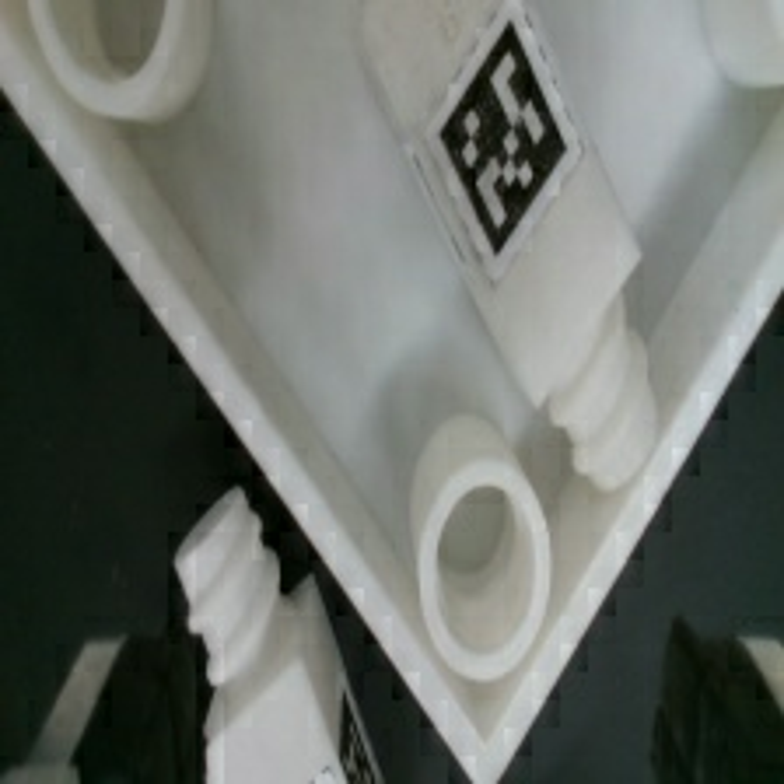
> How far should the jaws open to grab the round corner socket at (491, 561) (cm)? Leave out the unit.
3.3
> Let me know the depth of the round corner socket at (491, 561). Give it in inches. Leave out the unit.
6.3
